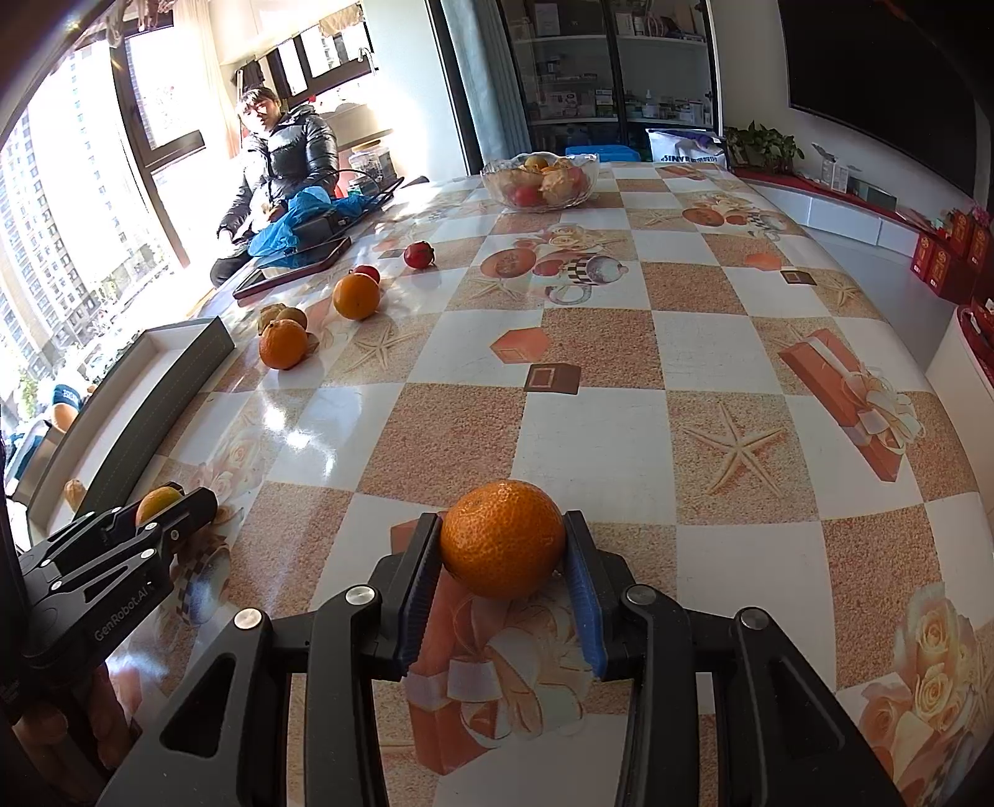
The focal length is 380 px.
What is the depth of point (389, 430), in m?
0.173
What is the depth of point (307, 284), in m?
0.336
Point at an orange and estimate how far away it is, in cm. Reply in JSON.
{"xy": [502, 542], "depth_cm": 9.7}
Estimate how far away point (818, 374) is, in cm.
14.5
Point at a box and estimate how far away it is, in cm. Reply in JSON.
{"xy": [819, 354], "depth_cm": 15.3}
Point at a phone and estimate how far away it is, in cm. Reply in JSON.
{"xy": [274, 270], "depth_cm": 38.8}
